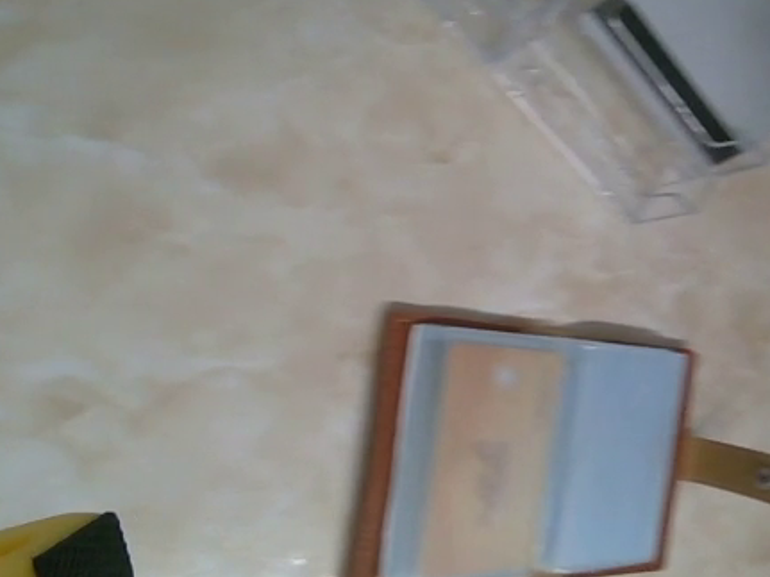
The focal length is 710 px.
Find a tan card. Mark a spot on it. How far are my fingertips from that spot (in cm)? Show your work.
Where the fingertips would meet: at (471, 553), depth ≈ 9.4 cm
Tan card: at (499, 411), depth ≈ 26.6 cm
Forward = object depth − fingertip depth = 26.6 − 9.4 = 17.2 cm
Right of the fingertips ≈ 1.2 cm
Down from the fingertips ≈ 0.9 cm
Distance = √(forward² + right² + down²) = √(17.2² + 1.2² + 0.9²) = 17.3 cm
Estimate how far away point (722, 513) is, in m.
0.354
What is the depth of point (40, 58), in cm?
19.0
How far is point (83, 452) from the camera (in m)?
0.202
